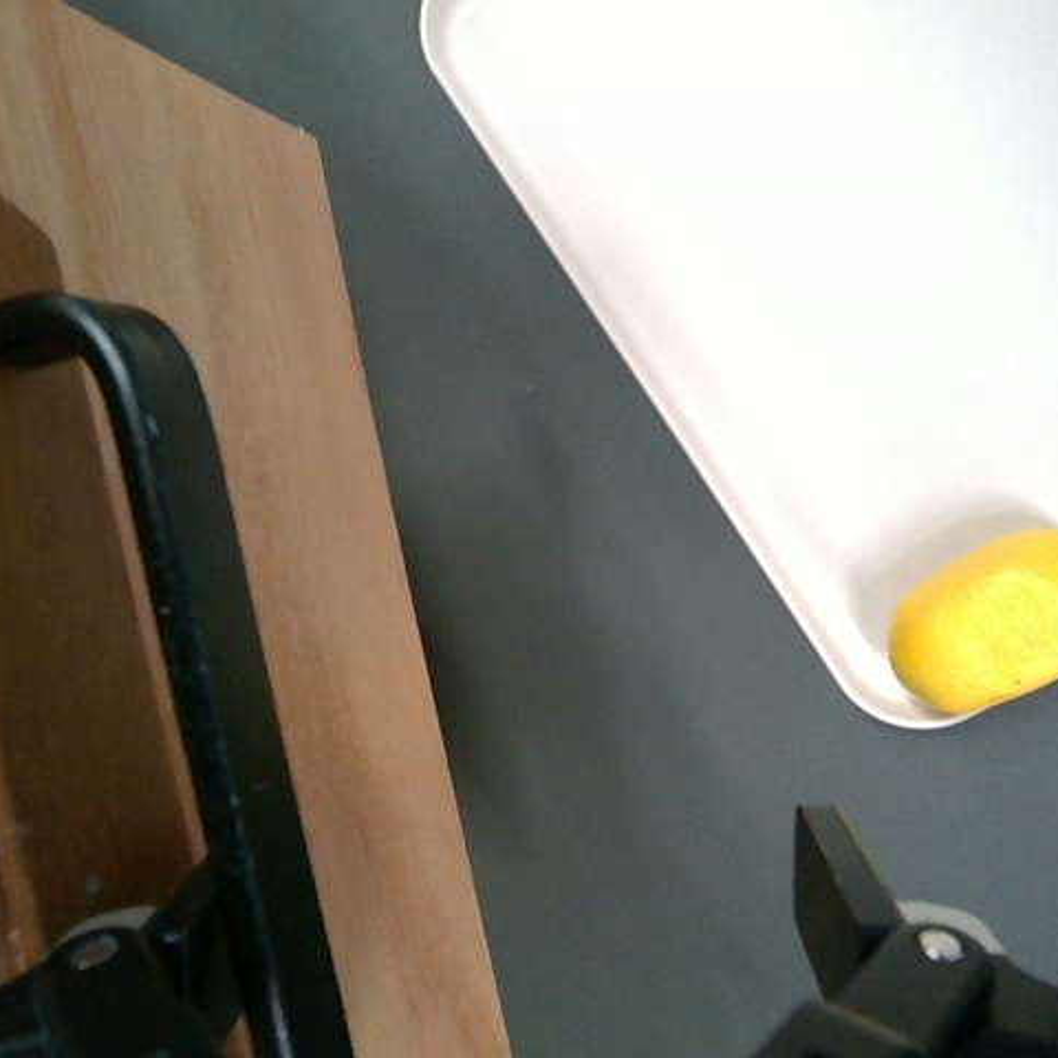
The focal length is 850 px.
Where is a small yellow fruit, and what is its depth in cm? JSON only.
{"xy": [1017, 611], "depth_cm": 28.8}
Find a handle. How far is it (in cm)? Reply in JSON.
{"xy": [146, 375], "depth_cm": 11.3}
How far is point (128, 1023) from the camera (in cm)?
8.0
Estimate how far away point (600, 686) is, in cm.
39.4
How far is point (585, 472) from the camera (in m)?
0.38
